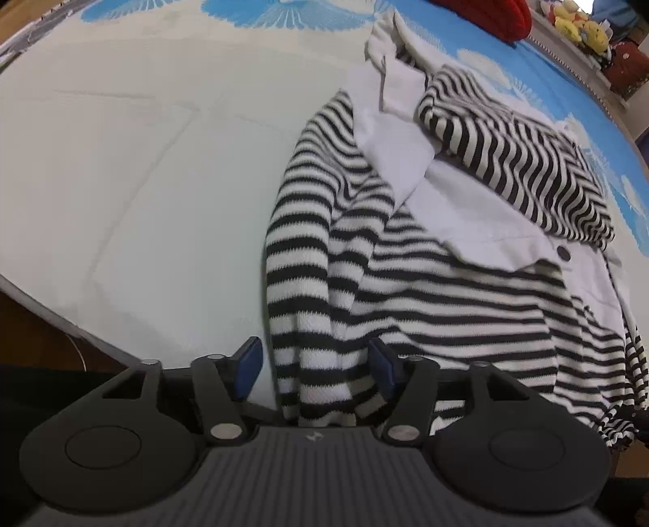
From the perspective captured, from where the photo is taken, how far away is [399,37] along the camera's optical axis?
0.952ft

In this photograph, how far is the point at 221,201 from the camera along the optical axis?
0.632 feet

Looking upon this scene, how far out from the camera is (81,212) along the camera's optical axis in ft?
0.551

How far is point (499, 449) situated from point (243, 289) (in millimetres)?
154

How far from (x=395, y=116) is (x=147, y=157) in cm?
21.1

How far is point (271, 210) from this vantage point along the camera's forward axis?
0.648ft

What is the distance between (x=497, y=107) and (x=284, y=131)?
0.244 m

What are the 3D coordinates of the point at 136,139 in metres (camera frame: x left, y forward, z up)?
(0.146, 0.198, 0.106)

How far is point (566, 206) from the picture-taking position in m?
0.240

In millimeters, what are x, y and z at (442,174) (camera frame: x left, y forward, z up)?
(-106, 230, 80)

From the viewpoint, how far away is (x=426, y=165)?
23.0 centimetres

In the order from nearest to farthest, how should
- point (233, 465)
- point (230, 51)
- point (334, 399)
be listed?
point (233, 465), point (334, 399), point (230, 51)

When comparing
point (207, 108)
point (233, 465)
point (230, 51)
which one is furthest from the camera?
point (230, 51)

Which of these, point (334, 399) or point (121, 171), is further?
point (121, 171)

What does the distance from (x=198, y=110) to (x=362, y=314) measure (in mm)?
213

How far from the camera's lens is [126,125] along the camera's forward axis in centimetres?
20.1

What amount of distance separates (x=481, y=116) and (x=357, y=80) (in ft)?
0.420

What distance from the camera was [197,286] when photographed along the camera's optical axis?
170mm

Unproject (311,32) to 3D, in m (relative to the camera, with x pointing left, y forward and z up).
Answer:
(0.007, 0.306, 0.312)

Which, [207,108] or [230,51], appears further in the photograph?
[230,51]

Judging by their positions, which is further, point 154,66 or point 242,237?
point 154,66

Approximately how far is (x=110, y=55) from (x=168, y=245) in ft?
0.999

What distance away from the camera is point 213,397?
0.240 ft
